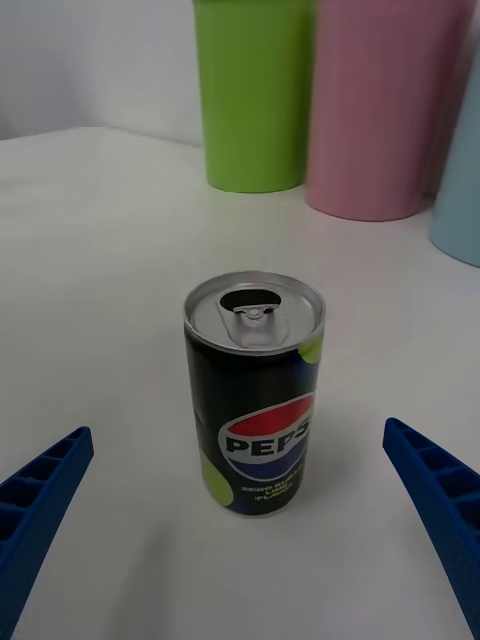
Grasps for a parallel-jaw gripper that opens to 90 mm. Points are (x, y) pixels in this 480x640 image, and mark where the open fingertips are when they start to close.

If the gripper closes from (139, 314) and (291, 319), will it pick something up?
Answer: No

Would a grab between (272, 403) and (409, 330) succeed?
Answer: No

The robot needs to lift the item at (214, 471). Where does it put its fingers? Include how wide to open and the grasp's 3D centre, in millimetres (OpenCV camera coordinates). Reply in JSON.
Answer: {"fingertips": [[163, 365], [344, 369]], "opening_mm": 74, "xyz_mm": [7, 18, 162]}

